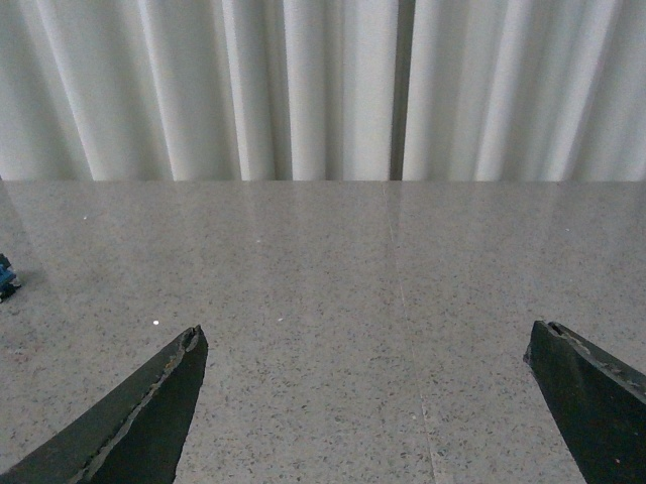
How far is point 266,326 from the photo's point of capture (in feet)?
1.12

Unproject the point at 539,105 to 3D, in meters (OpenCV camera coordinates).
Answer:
(0.322, -0.211, 0.593)

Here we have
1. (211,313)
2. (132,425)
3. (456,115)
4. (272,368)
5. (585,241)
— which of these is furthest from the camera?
(456,115)

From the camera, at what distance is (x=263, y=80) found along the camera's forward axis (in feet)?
1.92

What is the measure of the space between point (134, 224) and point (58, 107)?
10.86 inches

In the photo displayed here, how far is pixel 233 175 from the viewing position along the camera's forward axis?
2.257 feet

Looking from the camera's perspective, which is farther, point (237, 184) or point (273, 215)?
point (237, 184)

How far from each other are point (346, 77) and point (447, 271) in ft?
1.09

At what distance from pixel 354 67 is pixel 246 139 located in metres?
0.19

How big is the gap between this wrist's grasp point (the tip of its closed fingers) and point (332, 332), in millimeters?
238

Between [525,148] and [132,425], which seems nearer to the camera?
[132,425]

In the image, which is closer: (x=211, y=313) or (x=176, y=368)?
(x=176, y=368)

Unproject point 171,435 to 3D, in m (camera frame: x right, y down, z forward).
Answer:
(-0.031, 0.039, 0.082)

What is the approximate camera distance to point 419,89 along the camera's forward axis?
56.5 cm

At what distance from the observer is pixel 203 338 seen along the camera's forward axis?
0.10 m

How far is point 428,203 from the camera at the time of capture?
0.56 m

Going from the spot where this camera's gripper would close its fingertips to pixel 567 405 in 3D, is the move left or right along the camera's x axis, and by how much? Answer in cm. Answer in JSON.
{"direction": "right", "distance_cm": 4.5}

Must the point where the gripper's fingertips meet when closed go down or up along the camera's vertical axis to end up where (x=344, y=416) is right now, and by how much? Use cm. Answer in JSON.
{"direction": "down", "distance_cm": 9.0}

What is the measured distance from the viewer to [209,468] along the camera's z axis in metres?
0.23

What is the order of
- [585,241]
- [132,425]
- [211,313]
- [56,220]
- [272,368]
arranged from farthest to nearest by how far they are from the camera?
[56,220] > [585,241] > [211,313] > [272,368] > [132,425]

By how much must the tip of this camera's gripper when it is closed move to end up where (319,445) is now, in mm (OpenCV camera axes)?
(-10, 100, 146)

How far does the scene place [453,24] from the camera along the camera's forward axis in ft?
1.76

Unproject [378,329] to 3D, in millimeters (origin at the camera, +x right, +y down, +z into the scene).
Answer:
(46, 69, 336)

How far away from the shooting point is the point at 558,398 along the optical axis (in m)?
0.09

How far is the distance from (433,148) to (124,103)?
479mm

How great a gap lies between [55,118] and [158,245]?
35.0cm
